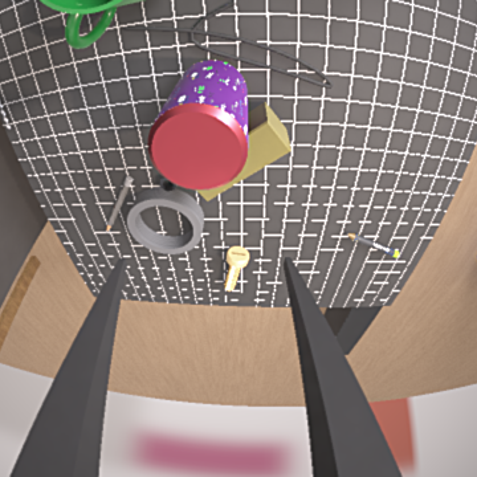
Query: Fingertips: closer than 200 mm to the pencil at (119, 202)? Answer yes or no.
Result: No
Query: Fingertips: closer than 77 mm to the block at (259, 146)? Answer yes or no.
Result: No
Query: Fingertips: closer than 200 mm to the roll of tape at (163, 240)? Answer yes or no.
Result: No
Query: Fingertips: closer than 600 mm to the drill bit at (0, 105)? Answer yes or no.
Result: Yes
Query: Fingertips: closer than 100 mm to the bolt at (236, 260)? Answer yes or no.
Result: No
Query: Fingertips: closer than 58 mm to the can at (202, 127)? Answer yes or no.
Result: No
